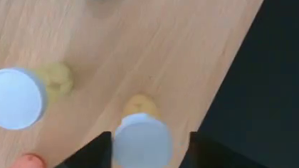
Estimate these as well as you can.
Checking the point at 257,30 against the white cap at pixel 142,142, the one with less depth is the white cap at pixel 142,142.
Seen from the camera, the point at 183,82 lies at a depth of 6 inches.
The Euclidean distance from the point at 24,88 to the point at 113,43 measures 3 inches.
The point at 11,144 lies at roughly 6 inches from the camera.
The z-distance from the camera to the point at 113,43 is 6 inches.
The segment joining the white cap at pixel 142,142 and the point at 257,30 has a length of 6 inches.
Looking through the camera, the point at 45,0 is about 5 inches away.
